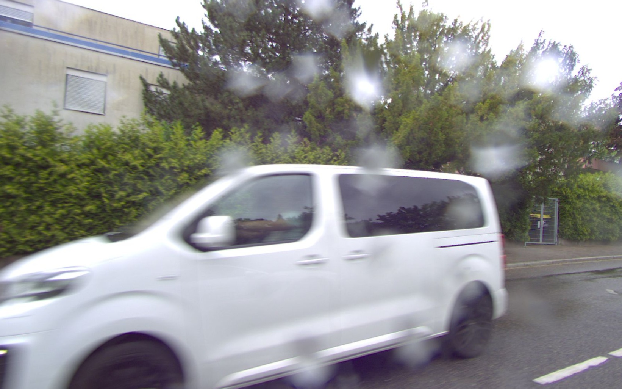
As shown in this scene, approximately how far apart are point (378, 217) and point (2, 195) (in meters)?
7.77

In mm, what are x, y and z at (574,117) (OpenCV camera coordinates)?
(7747, -2171, 11073)

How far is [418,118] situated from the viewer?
33.9 feet

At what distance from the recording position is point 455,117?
10467mm

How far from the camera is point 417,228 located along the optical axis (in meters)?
3.52

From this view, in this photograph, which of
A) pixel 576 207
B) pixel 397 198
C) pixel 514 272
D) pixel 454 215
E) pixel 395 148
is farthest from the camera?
pixel 576 207

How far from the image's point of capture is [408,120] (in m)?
9.78

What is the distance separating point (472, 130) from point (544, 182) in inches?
250

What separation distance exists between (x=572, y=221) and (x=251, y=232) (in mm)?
19212

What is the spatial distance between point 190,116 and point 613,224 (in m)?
20.4

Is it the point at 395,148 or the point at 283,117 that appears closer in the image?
the point at 395,148

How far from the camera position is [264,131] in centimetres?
1226

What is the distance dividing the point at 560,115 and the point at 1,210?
14159mm

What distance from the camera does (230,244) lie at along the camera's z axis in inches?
106

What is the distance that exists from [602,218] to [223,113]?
18.4 m

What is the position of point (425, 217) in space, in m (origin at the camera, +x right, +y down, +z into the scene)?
(1.10, 0.21, 3.57)

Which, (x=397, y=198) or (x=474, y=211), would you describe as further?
(x=474, y=211)

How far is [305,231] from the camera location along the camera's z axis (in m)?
2.85

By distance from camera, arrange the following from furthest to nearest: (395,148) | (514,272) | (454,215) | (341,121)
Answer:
1. (341,121)
2. (395,148)
3. (514,272)
4. (454,215)

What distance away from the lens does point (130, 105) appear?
53.3ft

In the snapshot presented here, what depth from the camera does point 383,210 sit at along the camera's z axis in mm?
3415

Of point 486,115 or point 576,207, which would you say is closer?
point 486,115

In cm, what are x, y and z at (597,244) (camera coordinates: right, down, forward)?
(1282, 215, 1675)
